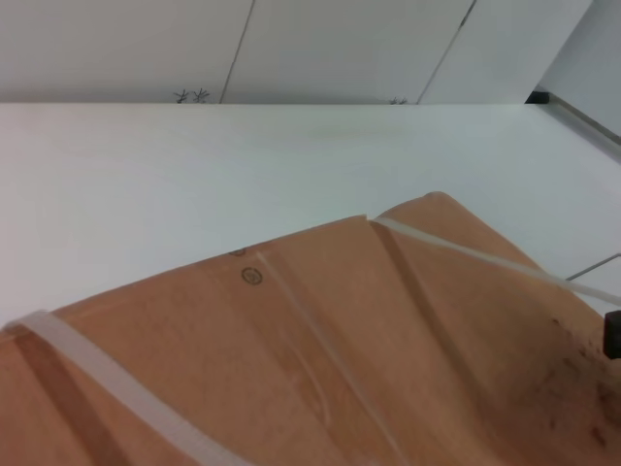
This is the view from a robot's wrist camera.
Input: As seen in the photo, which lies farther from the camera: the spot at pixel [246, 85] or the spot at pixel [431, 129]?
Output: The spot at pixel [431, 129].
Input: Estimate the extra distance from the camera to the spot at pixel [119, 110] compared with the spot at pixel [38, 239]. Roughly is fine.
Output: 200 millimeters.
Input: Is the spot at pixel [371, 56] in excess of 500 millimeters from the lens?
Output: Yes.
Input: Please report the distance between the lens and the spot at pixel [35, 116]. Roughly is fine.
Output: 610 millimeters.
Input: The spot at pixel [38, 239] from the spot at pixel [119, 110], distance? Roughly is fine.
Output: 248 millimeters.
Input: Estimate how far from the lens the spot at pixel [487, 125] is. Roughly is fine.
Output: 1101 millimeters.
